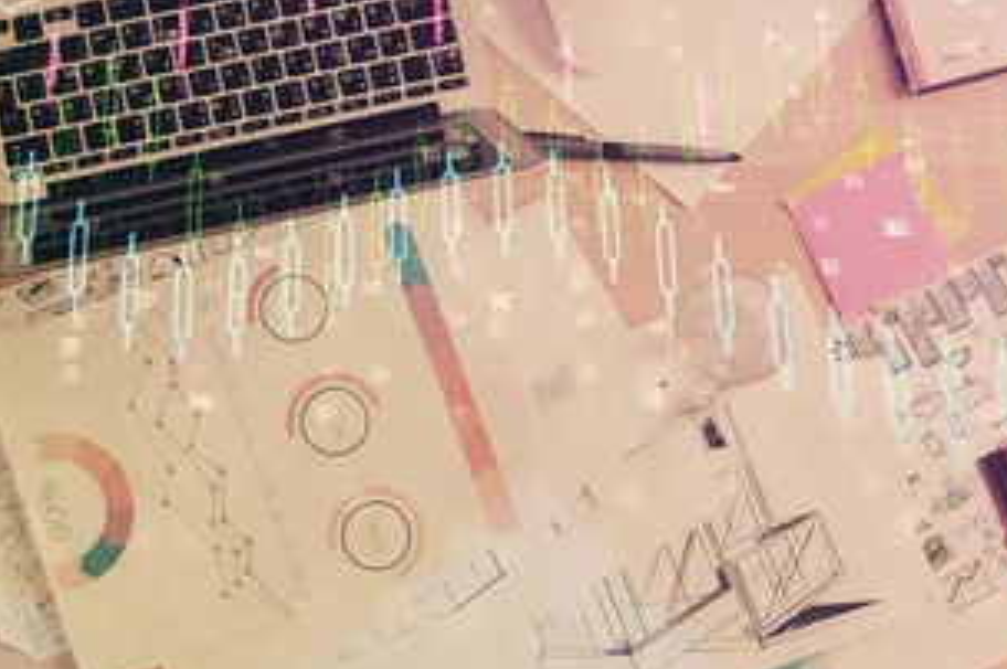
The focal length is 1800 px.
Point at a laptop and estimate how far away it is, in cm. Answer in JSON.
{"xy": [216, 38], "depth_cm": 101.1}
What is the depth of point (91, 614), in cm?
97.1
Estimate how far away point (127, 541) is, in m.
0.979
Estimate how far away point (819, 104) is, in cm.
103.1
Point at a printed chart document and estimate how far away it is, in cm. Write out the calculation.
Pixel: (293, 428)
Endpoints: (34, 521), (604, 309)
Size in pixels = √((604 − 34)² + (521 − 309)²) = 608 px
True size ≈ 33.4 cm
Distance from the camera = focal length × true size ÷ size in pixels = 1800 × 33.4 ÷ 608 = 98.9 cm
